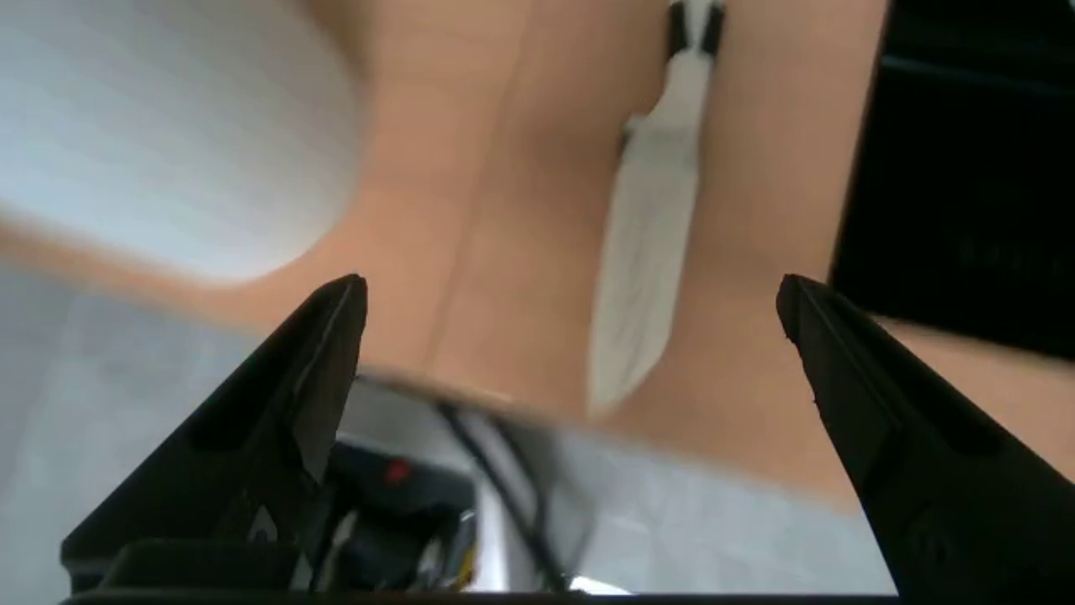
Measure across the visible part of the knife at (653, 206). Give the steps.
Physical size ≈ 4.5 cm
Edges: (611, 199), (692, 214)
Size in pixels = √((692 - 611)² + (214 - 199)²) = 82 px
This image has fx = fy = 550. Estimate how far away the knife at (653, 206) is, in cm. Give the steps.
Depth = focal length × physical size / size in pixels = 550 × 4.5 / 82 = 30.2 cm
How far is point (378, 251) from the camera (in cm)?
30.5
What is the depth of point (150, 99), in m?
0.197
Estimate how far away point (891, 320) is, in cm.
27.8
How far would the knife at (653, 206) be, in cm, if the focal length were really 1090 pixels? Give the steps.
Depth = focal length × physical size / size in pixels = 1090 × 4.5 / 82 = 59.8 cm
